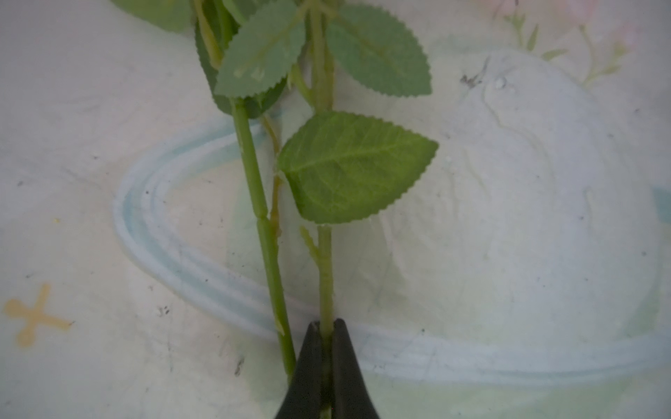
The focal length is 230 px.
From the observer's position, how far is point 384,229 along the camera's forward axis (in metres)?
0.100

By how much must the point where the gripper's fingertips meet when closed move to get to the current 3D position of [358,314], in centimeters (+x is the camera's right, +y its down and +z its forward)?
(1.4, -0.6, 0.5)

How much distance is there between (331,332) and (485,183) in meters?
0.088

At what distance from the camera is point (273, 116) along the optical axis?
0.095 m

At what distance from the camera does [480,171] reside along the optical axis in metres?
0.103

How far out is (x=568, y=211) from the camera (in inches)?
4.18

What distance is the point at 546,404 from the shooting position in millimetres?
107

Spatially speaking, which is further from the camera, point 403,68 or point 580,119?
point 580,119

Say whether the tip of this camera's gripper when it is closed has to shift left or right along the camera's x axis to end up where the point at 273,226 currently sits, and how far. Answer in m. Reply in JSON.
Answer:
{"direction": "left", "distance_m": 0.021}

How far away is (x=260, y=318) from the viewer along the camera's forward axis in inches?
3.79

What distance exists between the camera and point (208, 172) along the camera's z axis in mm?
94

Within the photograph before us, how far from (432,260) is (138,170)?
0.125m

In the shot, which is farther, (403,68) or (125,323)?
(125,323)

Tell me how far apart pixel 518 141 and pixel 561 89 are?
0.099ft

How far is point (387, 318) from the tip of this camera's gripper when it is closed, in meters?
0.028

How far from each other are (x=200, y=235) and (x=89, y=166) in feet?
0.160

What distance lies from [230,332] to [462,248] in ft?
0.339

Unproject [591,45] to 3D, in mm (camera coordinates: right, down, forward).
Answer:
(120, -66, 106)

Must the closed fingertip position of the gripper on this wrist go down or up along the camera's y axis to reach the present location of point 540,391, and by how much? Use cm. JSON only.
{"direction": "down", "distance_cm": 3.0}

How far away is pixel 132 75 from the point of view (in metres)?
0.092

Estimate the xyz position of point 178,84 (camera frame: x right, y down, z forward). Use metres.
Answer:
(-0.059, -0.043, 0.093)

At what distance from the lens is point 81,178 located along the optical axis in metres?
0.091

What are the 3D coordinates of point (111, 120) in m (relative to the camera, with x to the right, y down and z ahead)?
(-0.084, -0.029, 0.091)

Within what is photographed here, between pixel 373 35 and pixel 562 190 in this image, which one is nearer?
pixel 373 35

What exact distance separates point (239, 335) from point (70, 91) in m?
0.110
